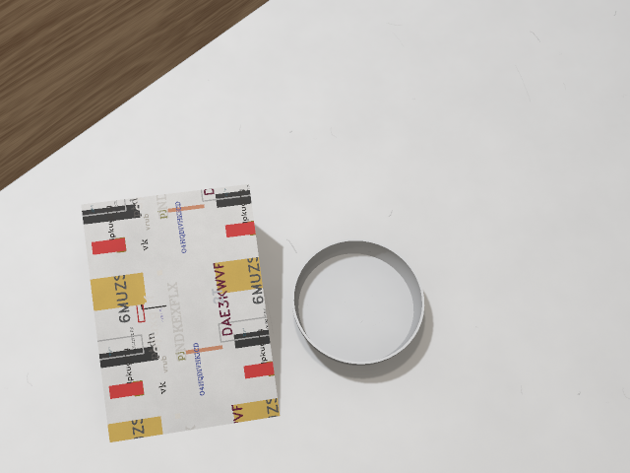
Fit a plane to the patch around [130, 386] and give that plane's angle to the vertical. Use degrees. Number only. 69
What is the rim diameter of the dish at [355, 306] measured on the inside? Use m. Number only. 0.10
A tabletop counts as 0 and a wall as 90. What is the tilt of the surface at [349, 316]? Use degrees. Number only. 0
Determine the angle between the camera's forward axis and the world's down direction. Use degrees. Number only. 25
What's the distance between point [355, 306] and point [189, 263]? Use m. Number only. 0.14
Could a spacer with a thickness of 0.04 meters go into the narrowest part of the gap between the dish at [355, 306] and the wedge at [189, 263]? No
